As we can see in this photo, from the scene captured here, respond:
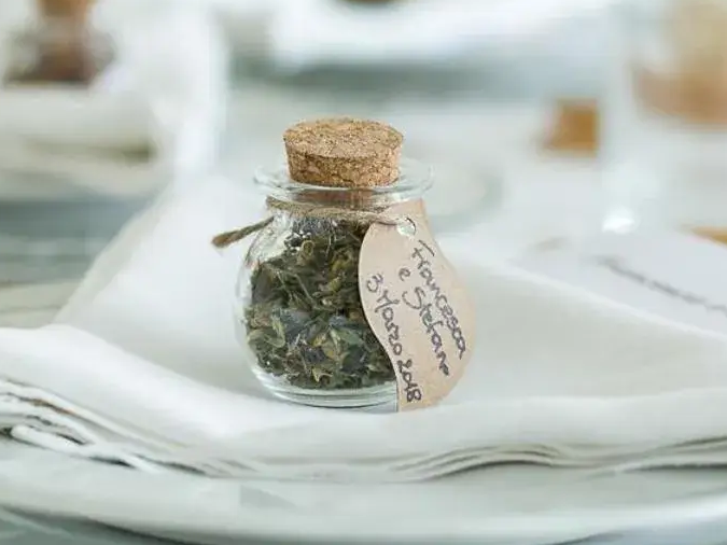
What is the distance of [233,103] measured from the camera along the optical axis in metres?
1.18

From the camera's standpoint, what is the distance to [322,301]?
1.78 feet

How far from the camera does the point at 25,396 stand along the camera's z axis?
49cm

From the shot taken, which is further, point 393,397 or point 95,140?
point 95,140

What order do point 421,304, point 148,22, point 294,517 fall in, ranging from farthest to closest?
point 148,22 → point 421,304 → point 294,517

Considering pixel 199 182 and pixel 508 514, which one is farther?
pixel 199 182

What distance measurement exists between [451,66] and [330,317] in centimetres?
75

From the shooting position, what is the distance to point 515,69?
4.19ft

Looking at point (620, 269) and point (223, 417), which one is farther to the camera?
point (620, 269)

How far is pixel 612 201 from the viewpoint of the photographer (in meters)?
0.93

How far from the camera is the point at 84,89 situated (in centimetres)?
99

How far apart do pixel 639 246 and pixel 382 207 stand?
0.18 metres

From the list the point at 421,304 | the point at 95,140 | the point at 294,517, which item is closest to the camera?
the point at 294,517

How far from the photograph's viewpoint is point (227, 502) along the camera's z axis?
442 mm

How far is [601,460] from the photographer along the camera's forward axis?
0.48m

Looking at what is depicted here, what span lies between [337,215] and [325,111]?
24.3 inches

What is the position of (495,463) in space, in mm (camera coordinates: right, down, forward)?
(30, 43, 485)

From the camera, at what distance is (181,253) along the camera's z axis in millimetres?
622

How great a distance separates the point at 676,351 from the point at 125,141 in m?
0.39

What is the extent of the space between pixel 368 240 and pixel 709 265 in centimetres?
18

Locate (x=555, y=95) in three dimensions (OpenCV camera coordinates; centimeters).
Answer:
(11, -10, 123)

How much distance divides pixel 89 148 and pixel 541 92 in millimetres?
415

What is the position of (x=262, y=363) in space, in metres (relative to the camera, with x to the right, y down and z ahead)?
(-0.03, 0.02, 0.55)
